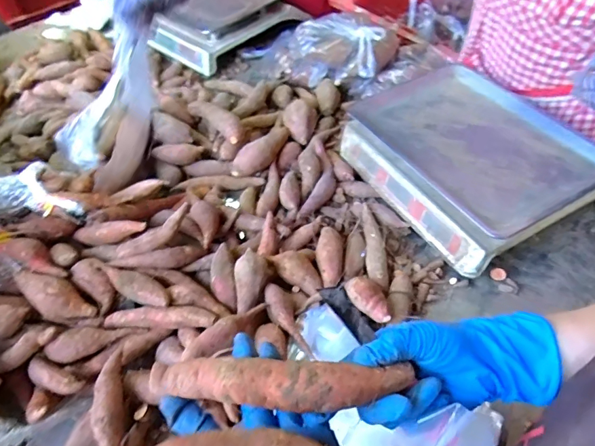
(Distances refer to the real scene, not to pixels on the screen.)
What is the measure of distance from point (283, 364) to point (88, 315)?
0.35 m

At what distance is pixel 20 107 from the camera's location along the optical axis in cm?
100.8

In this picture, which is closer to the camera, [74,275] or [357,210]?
[74,275]

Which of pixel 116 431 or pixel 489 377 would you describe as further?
pixel 116 431

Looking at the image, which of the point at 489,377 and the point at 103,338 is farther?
the point at 103,338

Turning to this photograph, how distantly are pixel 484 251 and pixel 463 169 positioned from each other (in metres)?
0.14

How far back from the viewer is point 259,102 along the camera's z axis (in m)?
0.88

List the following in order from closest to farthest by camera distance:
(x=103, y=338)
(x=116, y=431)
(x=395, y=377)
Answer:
1. (x=395, y=377)
2. (x=116, y=431)
3. (x=103, y=338)

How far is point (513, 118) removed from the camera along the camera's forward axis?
705 mm

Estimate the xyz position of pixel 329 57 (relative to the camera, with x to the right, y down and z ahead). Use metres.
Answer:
(0.065, -0.338, 0.911)

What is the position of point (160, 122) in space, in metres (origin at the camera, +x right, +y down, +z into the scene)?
(-0.243, -0.179, 0.790)

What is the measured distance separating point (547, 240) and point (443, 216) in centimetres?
18.0

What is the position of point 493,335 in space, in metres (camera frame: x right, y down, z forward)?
(0.152, 0.087, 0.344)

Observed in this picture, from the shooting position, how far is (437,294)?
615 mm

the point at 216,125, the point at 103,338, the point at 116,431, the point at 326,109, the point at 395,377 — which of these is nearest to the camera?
the point at 395,377

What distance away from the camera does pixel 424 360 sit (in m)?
0.33

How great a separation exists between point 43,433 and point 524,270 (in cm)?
63.7

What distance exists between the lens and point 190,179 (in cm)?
78.2

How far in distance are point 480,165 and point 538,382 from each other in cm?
38.4

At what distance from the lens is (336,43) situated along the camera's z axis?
2.948ft

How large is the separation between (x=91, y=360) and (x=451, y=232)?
488 millimetres

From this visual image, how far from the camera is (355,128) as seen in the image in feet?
2.42

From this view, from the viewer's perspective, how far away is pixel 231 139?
763 mm
